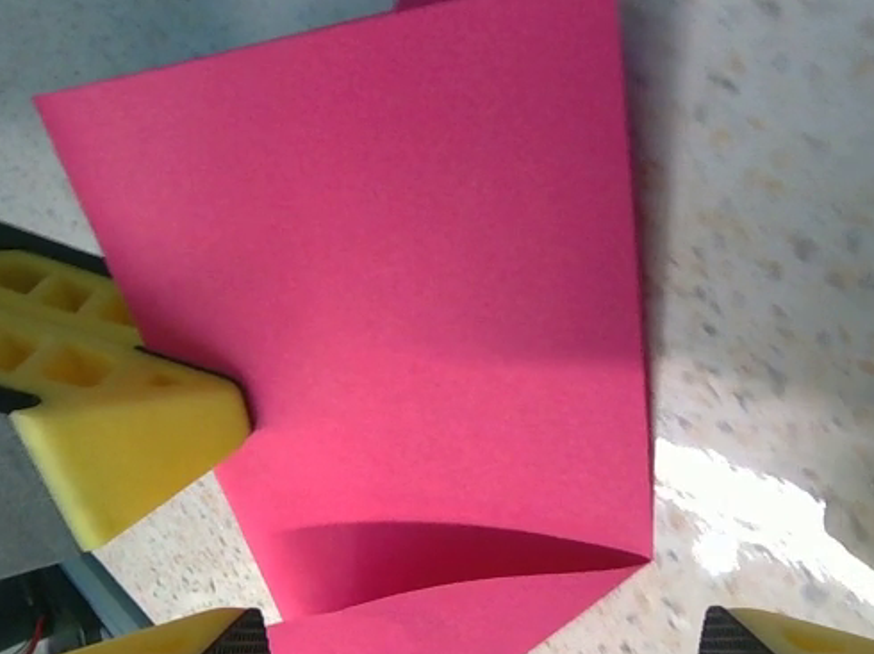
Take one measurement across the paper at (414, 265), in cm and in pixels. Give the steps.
Physical size ≈ 11.8 cm
Edge pixels: (321, 31), (559, 627)
Size in pixels = √((559 − 321)² + (627 − 31)²) = 642 px
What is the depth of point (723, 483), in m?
0.113
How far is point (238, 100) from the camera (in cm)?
11.0
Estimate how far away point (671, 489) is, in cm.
12.0
